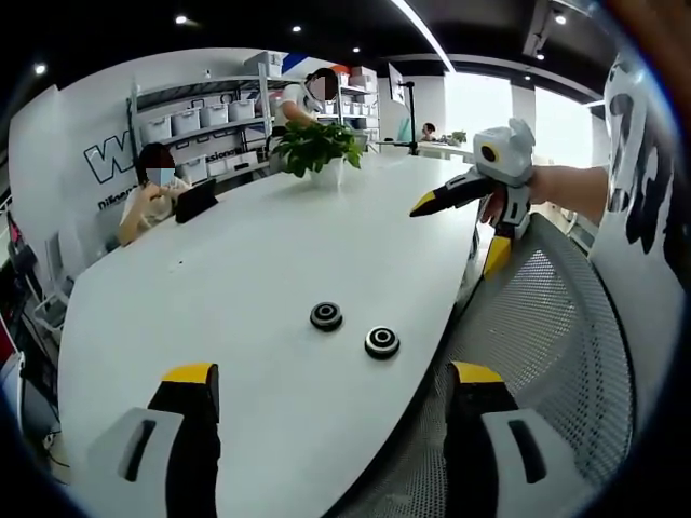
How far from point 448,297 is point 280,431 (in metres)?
0.311

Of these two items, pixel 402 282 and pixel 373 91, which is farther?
pixel 373 91

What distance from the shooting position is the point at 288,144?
2.597ft

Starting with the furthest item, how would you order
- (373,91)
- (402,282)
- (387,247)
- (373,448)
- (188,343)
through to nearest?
(373,91), (387,247), (402,282), (188,343), (373,448)

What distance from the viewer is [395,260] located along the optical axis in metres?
0.440

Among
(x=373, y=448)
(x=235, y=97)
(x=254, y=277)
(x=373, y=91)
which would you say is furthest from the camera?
(x=373, y=91)

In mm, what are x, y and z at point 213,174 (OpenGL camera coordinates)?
(-1442, 993, -2112)

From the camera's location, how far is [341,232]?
1.828 ft

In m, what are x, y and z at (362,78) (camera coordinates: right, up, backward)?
(0.360, 3.429, -3.195)

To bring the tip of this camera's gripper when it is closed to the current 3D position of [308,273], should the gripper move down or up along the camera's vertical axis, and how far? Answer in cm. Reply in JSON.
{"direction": "up", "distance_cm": 3.9}

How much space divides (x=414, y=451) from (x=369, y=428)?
0.188ft

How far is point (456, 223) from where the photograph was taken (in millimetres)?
566

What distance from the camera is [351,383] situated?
0.784 feet

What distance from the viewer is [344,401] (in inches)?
8.64

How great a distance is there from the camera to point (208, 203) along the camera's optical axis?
872 millimetres

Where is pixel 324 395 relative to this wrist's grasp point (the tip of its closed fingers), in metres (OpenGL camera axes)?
(-0.024, -0.091, -0.112)

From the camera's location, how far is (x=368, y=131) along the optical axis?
12.498 ft

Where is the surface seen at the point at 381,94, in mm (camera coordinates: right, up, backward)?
(890, 3870, -4134)

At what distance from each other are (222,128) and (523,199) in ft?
8.827

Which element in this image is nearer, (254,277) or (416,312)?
(416,312)

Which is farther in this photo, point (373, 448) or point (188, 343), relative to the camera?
point (188, 343)

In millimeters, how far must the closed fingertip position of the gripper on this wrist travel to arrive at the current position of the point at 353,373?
154

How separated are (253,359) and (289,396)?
7.7cm

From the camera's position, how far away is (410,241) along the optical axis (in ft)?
1.645

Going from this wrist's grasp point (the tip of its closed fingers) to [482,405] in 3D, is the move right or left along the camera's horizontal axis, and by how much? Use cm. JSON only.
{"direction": "right", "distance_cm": 4.9}

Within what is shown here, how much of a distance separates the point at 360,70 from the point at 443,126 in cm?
210.6

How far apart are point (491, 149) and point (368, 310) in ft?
0.918
